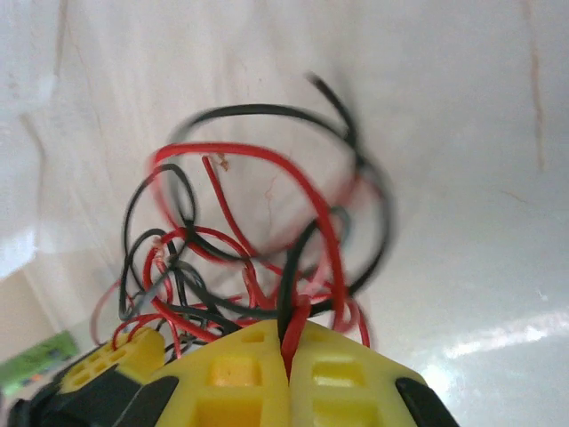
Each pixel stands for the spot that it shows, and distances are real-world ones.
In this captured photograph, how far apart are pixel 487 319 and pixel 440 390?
0.134 feet

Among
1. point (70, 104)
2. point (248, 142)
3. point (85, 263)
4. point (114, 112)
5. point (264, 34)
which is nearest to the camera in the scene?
point (264, 34)

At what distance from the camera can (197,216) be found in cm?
20.6

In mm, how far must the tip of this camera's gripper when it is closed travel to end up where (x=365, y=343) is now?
69

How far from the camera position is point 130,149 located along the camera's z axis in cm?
23.3

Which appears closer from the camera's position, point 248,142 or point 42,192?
point 248,142

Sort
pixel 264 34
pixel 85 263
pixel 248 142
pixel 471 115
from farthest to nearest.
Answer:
pixel 85 263 → pixel 248 142 → pixel 264 34 → pixel 471 115

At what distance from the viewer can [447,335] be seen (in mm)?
125

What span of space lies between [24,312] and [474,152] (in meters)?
0.871

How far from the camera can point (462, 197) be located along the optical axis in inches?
4.20

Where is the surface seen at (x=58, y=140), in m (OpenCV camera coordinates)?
(-0.204, -0.067, 0.315)

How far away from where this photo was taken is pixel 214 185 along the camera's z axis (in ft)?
0.595

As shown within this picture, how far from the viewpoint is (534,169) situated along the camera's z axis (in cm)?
9.2

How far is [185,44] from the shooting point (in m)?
0.164

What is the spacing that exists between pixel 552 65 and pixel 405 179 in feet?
0.156

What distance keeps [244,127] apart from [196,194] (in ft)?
0.199

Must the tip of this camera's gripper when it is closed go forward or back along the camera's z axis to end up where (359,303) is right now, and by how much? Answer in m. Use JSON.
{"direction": "forward", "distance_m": 0.053}

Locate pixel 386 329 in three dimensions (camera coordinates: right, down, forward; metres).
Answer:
(0.042, 0.048, 0.143)

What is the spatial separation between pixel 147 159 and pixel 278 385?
0.636 feet

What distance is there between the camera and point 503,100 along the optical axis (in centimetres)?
9.2

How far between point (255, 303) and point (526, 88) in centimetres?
15.2

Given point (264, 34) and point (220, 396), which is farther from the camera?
point (264, 34)

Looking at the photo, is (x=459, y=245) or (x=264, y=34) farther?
(x=264, y=34)

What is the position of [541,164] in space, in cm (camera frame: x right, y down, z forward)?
(6.8, -1.3, 9.1)

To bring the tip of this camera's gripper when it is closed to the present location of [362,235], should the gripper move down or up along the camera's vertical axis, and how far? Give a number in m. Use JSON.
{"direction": "up", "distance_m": 0.025}

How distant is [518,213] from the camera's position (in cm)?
9.8

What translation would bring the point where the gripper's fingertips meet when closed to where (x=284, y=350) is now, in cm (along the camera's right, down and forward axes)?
(-0.1, -0.5, -2.0)
